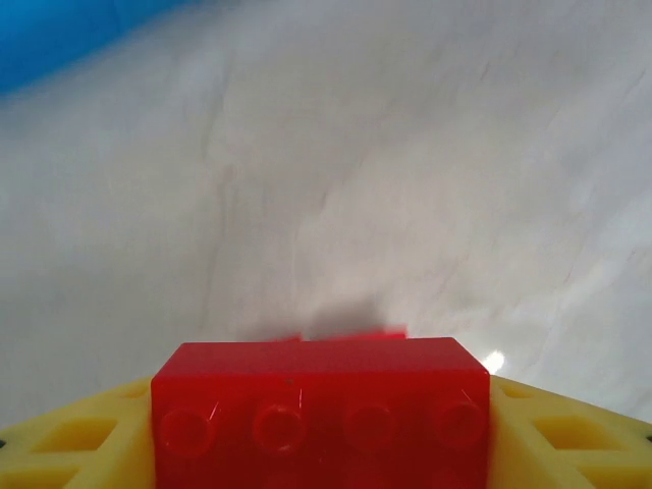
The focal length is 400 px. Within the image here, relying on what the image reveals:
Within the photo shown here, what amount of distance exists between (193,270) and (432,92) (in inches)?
7.05

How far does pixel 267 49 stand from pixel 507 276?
0.196 metres

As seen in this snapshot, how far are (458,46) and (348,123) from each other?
0.095m

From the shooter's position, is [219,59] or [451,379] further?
[219,59]

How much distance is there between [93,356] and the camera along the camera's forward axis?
0.197 m

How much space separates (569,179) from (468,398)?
22.5 cm

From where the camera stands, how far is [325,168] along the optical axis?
230mm

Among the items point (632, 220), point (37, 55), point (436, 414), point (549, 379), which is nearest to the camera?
point (436, 414)

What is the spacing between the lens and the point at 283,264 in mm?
217

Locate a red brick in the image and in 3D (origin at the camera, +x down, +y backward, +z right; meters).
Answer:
(321, 406), at (0.029, -0.071, 0.000)

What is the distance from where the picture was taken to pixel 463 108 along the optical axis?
0.249m

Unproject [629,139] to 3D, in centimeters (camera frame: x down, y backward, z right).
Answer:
(-7.0, -26.0, 20.3)

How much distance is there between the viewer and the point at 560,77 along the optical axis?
0.263 meters

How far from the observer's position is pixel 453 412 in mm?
71

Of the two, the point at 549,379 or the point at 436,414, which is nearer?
the point at 436,414

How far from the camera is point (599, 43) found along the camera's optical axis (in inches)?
10.71

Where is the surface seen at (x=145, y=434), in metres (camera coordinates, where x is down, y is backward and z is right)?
(0.034, -0.072, -0.032)

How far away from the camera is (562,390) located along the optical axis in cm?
22.3
